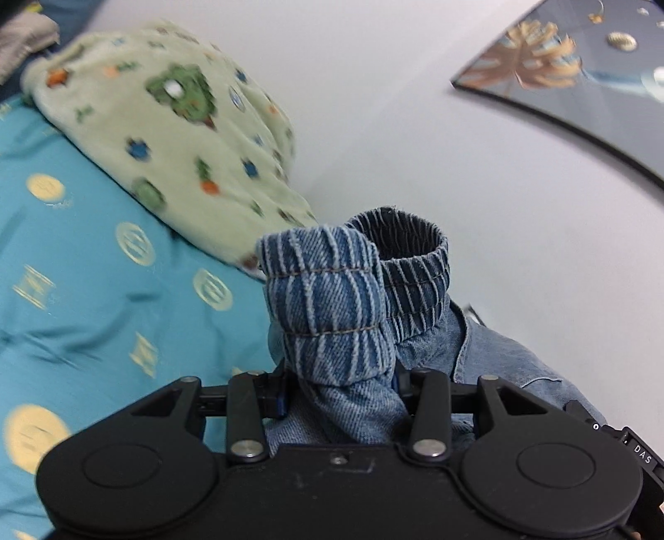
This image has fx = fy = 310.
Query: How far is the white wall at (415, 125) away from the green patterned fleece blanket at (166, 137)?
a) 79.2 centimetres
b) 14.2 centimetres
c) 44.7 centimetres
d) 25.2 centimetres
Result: a)
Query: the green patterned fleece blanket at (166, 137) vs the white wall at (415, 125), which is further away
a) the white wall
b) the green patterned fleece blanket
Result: a)
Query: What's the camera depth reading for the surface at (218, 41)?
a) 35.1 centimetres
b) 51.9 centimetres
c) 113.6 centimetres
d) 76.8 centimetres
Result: d)
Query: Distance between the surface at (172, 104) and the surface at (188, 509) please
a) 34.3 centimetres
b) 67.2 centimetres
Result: b)
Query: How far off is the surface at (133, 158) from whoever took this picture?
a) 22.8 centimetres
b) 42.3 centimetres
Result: b)
